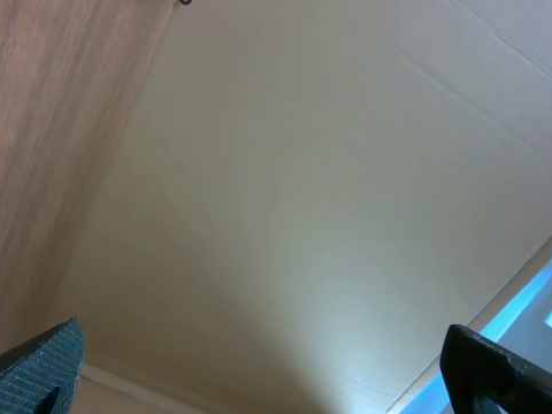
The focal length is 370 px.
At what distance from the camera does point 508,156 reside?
2.027 ft

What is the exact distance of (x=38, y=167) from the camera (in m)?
0.353

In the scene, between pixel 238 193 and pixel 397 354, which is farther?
pixel 397 354

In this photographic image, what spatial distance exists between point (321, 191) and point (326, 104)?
0.463 feet

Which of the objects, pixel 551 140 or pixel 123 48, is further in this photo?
pixel 551 140

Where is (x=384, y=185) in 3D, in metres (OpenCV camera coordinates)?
(0.179, -0.035, 0.624)

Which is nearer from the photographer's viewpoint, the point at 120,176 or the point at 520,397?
the point at 520,397

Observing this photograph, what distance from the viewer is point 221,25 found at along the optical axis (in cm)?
52.4

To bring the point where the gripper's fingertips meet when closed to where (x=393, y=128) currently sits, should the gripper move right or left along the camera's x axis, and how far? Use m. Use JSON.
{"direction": "right", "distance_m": 0.187}

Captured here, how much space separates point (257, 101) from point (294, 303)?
1.220ft

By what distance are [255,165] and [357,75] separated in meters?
0.204

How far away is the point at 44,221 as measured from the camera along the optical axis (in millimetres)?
432

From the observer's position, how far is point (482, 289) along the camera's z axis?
28.05 inches

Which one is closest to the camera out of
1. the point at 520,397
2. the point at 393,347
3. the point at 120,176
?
the point at 520,397

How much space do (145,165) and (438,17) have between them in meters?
0.487

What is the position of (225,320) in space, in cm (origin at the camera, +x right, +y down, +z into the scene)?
(-9.6, 21.6, 70.8)

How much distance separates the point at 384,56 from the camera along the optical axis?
1.802 ft

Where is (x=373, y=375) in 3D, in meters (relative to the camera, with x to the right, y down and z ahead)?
(0.200, 0.349, 0.778)

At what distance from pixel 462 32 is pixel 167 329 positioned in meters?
0.702

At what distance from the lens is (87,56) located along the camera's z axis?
342 mm

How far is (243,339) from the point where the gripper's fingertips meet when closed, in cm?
67.4

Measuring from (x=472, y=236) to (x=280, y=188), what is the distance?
0.354 m

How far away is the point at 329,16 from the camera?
0.527 m

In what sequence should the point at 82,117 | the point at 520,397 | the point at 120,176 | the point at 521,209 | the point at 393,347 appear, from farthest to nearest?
the point at 393,347 > the point at 521,209 > the point at 120,176 > the point at 82,117 > the point at 520,397

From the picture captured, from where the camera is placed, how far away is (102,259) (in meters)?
0.646

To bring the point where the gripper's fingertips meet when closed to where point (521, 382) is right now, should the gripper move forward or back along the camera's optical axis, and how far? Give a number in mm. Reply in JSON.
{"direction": "back", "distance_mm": 26}

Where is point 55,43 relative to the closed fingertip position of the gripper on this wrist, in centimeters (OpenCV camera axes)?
(-16.8, -16.2, 18.7)
